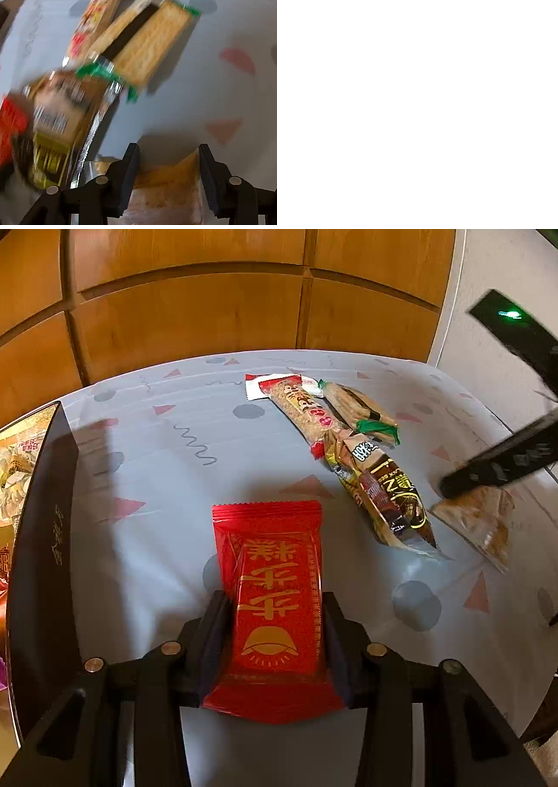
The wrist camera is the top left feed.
<question>Depth of the spot at pixel <141, 8> from the viewer?</question>
<answer>About 12.0 centimetres.</answer>
<question>Estimate how far from the lens the spot at pixel <242, 81> is.</question>
<answer>About 12.2 centimetres.</answer>
<question>Which is nearer to us in this shot, the spot at pixel <184, 120> or the spot at pixel <58, 211>?</question>
<answer>The spot at pixel <58, 211>.</answer>
<question>If I'm looking through this camera, how far away is the spot at pixel <192, 200>?</question>
<answer>About 10.0 centimetres.</answer>
<question>I'm checking: the spot at pixel <159, 99> further than 20 centimetres from the camera? Write 1 for yes and 0 for no.</question>
<answer>0</answer>
<question>what is distance of the spot at pixel <69, 140> to the camera</question>
<answer>About 12.2 centimetres.</answer>
<question>Find the real distance, not the image one, between the spot at pixel <69, 140> and the spot at pixel <141, 8>.</question>
<answer>About 11.8 centimetres.</answer>
